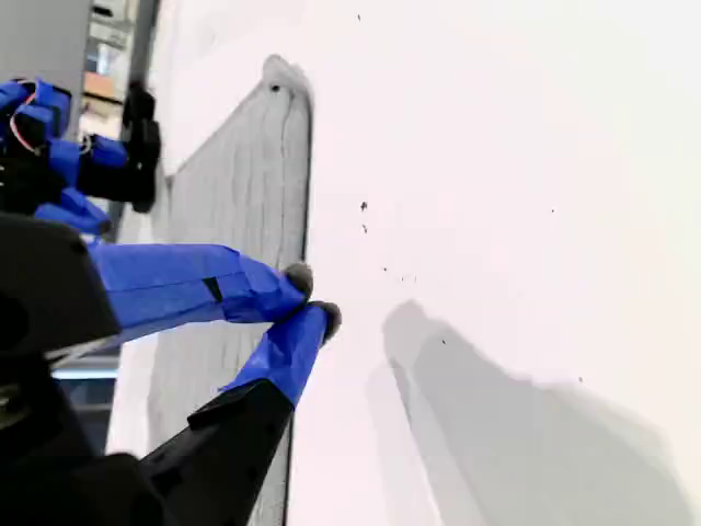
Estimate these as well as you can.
[request] does the camera sit more than 100 mm from pixel (x=333, y=80)
Answer in JSON.
[reply] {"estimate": true}
[request] Could you tell me how far apart pixel (x=578, y=153) and pixel (x=515, y=446) really are (millimeters)? Answer in JSON.
[reply] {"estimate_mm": 64}
[request] Need to know the nearer one: pixel (x=515, y=446) or pixel (x=397, y=331). Answer in JSON.
[reply] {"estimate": "pixel (x=515, y=446)"}
[request] Give the depth of pixel (x=613, y=84) relative to the camera. Report lengths in millimeters. Answer in JSON.
[reply] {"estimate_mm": 102}
